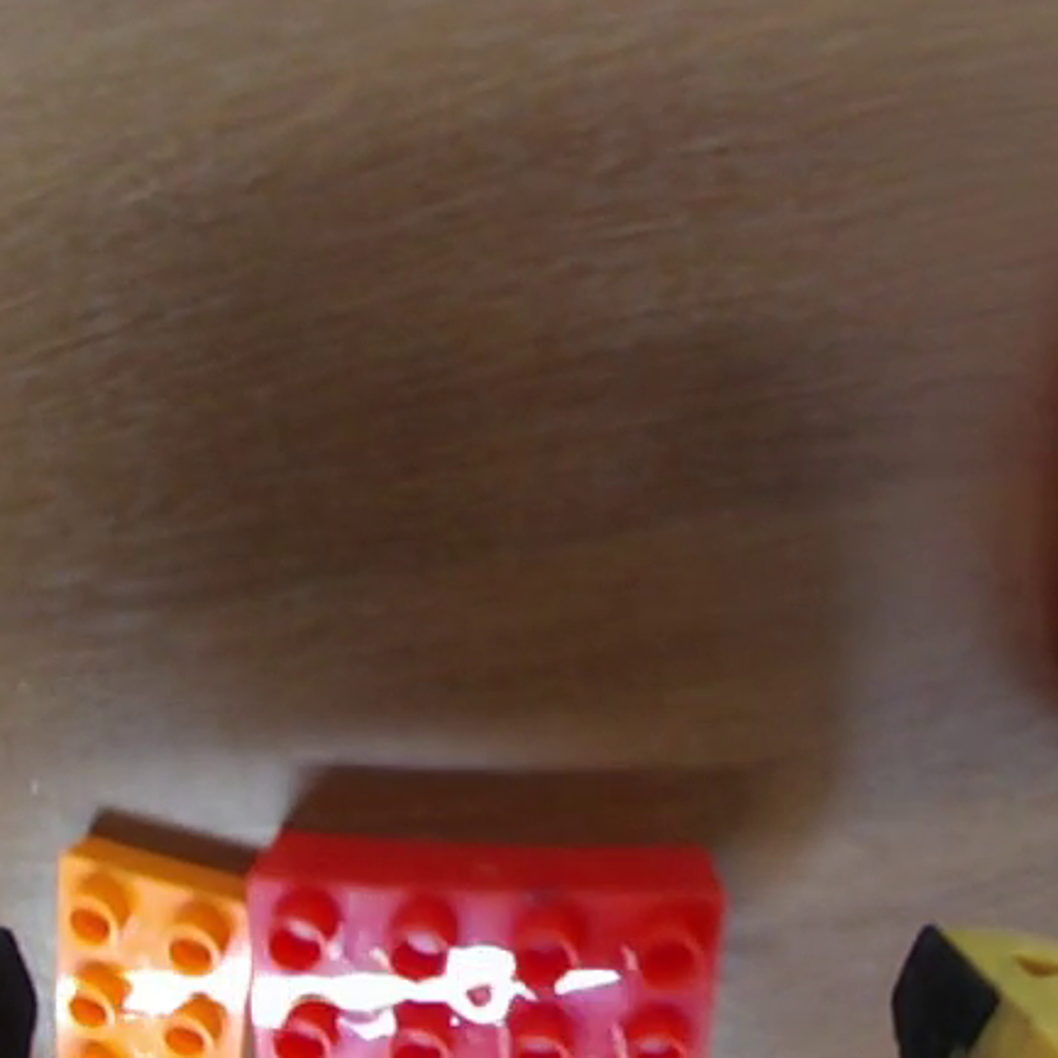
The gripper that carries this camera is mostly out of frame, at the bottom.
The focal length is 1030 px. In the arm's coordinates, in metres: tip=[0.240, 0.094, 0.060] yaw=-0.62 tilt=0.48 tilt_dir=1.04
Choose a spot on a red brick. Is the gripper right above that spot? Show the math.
Red brick: at (492, 961)
Spot straight below the gripper: (521, 868)
Error right in the image ≈ -0.003 m
Error up in the image ≈ -0.012 m
Image right, in the arm's axes = (cos(yaw), sin(yaw)) = (cos(-0.62), sin(-0.62)) = (0.814, -0.581)
Image up, in the arm's axes = (-sin(yaw), cos(yaw)) = (0.581, 0.814)
Move = error right * image right + error up * image up = -0.003 * (0.814, -0.581) + (-0.012) * (0.581, 0.814) = (-0.009, -0.008) m
New position = tip + move = (0.240, 0.094) + (-0.009, -0.008) = (0.231, 0.086) m
Distance to move = sqrt((-0.009)^2 + (-0.008)^2) = 0.012 m
Lined up (within 0.02 m)? 0.012 < 0.02, so yes
